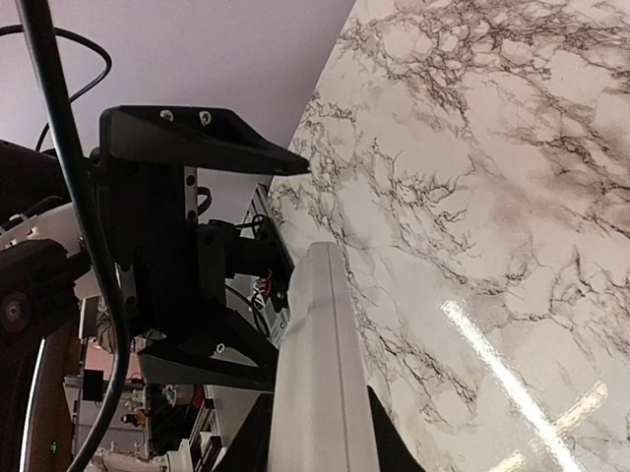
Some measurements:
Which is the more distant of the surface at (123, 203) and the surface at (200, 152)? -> The surface at (123, 203)
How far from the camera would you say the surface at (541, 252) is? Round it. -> About 20 centimetres
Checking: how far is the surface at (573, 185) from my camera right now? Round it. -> About 18 centimetres
